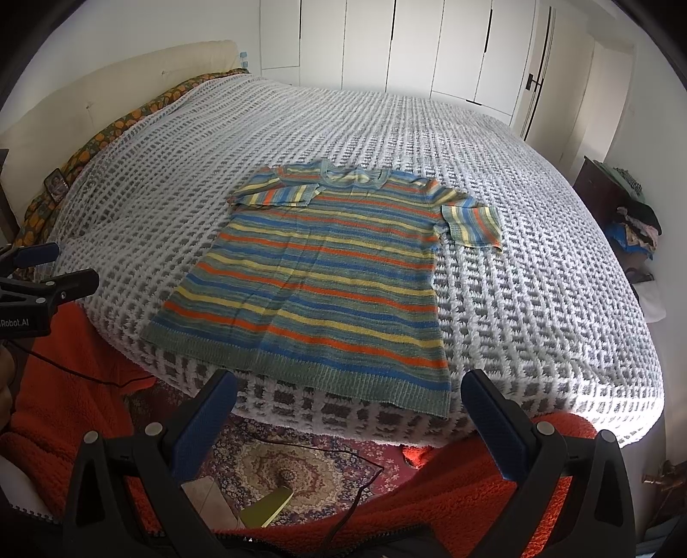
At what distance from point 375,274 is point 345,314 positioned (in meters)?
0.10

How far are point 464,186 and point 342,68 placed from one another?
2972 mm

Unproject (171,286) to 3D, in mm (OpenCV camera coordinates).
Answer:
(-282, -13, 361)

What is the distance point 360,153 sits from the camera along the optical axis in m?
0.75

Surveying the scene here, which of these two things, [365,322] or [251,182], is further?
[251,182]

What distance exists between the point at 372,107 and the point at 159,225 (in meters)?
1.38

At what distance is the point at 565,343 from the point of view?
340 millimetres

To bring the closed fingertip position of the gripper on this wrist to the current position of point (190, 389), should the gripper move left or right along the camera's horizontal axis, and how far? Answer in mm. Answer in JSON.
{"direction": "left", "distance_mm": 240}

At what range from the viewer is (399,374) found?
0.31 metres

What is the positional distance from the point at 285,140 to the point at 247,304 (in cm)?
72.0

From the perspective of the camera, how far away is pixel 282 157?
27.34 inches

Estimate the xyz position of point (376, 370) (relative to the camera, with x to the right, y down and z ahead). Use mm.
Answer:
(38, 93, 314)

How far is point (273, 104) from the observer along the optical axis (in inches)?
46.29

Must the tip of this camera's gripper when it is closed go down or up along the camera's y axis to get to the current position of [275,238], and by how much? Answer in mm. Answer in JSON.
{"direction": "up", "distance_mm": 137}

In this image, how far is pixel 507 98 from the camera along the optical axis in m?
2.24

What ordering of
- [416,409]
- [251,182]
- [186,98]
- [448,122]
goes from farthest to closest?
1. [448,122]
2. [186,98]
3. [251,182]
4. [416,409]

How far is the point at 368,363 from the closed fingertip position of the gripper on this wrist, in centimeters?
20.0

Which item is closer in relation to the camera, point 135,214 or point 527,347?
point 527,347

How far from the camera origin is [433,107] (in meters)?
1.50

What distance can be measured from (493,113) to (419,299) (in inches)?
143.32

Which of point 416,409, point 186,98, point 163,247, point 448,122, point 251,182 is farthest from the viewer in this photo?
point 448,122

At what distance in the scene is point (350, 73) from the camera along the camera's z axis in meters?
2.38

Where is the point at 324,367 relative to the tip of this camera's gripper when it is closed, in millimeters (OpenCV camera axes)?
(-26, 54, 189)

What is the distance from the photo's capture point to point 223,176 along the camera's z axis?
0.60 metres

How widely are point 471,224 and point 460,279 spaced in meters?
0.19

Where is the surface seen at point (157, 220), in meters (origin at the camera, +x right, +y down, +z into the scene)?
(-0.415, -0.164, 0.459)

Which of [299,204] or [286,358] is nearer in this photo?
[286,358]
